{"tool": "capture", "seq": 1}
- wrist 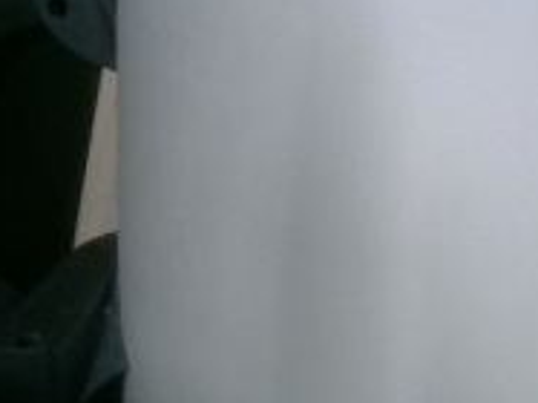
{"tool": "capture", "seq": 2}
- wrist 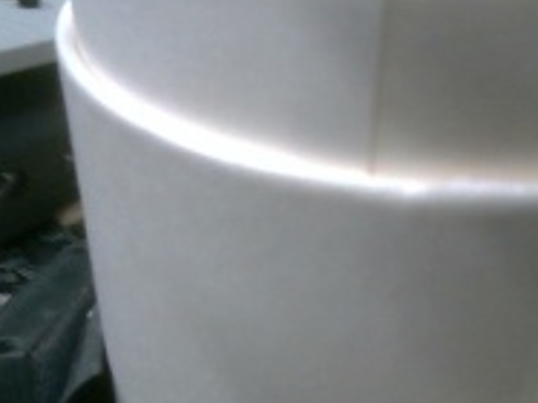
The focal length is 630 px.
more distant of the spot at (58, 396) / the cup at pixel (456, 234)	the spot at (58, 396)
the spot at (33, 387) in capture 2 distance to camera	0.066 m
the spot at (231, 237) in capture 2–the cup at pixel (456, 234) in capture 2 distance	0.016 m
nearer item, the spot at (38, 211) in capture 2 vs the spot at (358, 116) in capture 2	the spot at (358, 116) in capture 2
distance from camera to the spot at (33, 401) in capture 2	0.067 m
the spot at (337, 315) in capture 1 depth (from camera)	0.062 m
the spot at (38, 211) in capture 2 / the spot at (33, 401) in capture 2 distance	0.074 m
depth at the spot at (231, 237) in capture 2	0.045 m
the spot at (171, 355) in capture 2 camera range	0.055 m
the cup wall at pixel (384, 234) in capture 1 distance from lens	0.061 m
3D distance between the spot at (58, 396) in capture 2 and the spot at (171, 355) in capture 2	0.023 m
